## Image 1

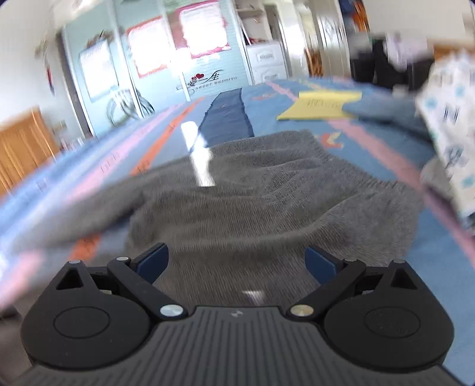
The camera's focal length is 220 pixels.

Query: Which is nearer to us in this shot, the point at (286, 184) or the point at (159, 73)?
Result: The point at (286, 184).
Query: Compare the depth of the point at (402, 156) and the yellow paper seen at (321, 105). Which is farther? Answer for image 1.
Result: The yellow paper seen at (321, 105).
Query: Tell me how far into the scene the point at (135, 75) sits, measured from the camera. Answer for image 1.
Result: 200.8 cm.
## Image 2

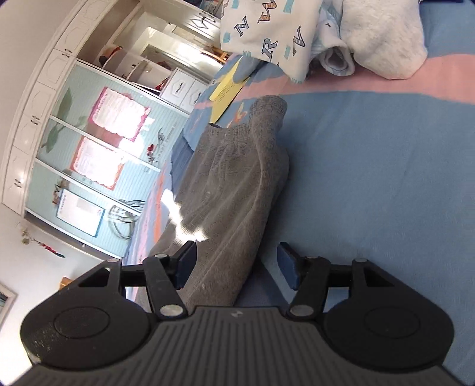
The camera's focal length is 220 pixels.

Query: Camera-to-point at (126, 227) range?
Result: 247.6 cm.
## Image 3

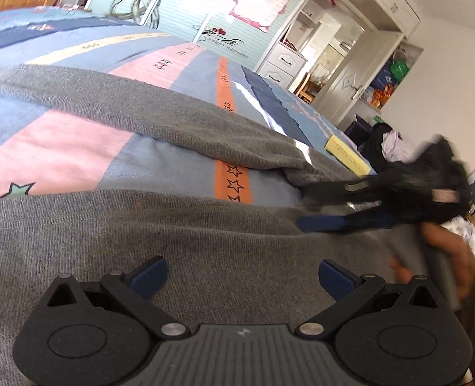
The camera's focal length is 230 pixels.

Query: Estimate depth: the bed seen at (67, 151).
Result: 18.0 cm.
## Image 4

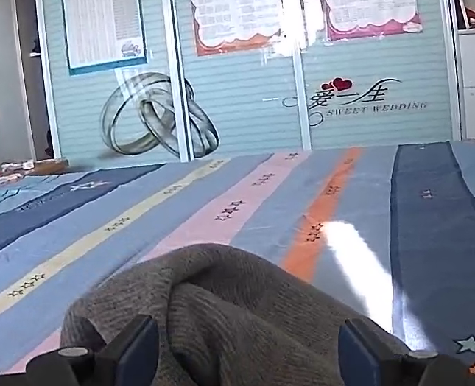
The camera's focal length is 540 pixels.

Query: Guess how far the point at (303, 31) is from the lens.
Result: 245.2 cm.
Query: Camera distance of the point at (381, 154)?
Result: 148.6 cm.
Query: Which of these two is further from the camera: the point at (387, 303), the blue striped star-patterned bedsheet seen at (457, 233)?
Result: The blue striped star-patterned bedsheet seen at (457, 233).
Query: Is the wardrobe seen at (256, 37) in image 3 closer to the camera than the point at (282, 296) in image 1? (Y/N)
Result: N.
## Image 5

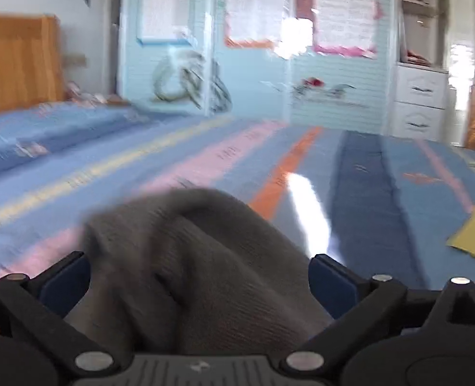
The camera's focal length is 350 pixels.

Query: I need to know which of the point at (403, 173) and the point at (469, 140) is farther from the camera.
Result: The point at (469, 140).
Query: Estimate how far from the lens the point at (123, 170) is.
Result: 83.7 cm.
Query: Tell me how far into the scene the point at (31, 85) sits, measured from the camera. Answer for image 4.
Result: 276.3 cm.
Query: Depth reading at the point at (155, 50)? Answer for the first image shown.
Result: 189.5 cm.
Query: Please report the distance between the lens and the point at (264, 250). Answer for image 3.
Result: 20.4 cm.
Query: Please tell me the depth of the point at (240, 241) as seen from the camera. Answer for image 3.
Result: 19.5 cm.
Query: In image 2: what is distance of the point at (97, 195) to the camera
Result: 225.8 cm.
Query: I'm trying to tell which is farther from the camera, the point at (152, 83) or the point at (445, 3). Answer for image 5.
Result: The point at (445, 3).
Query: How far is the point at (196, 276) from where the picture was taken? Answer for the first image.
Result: 17.3 cm.
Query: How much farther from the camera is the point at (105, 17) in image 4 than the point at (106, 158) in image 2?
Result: 41.4 cm.
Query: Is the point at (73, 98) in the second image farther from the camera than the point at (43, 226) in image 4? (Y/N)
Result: Y.
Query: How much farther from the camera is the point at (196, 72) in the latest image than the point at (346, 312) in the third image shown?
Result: 244.5 cm.
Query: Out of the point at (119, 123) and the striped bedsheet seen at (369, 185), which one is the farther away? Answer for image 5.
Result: The point at (119, 123).
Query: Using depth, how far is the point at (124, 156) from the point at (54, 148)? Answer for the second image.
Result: 97.0 cm.
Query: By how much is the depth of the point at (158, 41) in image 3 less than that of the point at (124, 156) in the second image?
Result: 141.0 cm.
